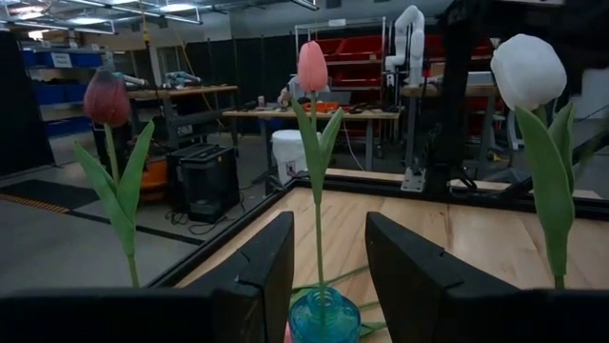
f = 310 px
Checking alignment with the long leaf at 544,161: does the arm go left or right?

From what I can see, right.

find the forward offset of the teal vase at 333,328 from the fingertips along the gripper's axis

About 5.0 in, forward only.

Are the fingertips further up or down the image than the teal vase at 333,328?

The fingertips are further up in the image.

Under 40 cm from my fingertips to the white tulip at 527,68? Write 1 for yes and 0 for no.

1

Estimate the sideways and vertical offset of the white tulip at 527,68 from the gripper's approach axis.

Go 4.5 in to the right and 2.1 in up.

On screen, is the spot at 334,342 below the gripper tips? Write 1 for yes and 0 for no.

1.

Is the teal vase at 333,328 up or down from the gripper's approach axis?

To aim directly at the teal vase at 333,328, the end effector must shift, in its own frame, down.

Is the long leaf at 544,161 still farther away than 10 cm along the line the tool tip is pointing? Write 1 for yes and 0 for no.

0

